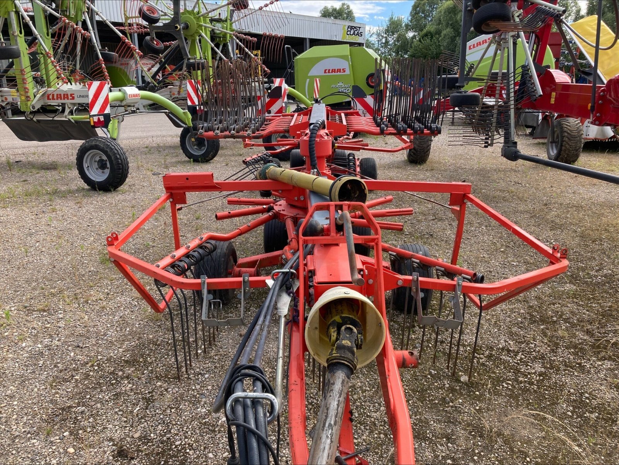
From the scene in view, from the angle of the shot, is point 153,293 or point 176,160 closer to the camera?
point 153,293

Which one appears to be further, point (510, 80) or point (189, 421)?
point (510, 80)

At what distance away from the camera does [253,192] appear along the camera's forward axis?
5922mm

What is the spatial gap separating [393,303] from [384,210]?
2.59 ft

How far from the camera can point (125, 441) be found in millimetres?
1944

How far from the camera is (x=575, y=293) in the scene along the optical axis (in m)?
3.21

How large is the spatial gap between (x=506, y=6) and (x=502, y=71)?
1.16 m

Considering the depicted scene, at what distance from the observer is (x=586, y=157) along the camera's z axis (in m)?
7.95

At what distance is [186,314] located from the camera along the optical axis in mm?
2119

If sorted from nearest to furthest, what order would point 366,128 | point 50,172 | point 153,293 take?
point 153,293 < point 366,128 < point 50,172

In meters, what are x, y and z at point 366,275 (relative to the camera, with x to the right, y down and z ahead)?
(0.24, 0.18, 1.82)

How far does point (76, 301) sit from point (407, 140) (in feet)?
14.8

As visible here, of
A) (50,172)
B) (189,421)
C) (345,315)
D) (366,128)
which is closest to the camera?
(345,315)

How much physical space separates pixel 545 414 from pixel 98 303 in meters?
2.87

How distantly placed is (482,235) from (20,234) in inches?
183

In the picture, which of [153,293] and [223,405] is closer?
[223,405]

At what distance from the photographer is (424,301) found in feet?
8.91

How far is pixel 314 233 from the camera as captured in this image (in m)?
2.05

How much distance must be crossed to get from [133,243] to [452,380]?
10.4ft

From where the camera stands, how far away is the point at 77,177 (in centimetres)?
651

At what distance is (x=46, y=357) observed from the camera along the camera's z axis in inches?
99.0

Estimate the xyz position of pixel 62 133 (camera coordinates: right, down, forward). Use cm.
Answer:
(-368, -147, 642)

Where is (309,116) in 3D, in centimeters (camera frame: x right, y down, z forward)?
(0, -123, 459)
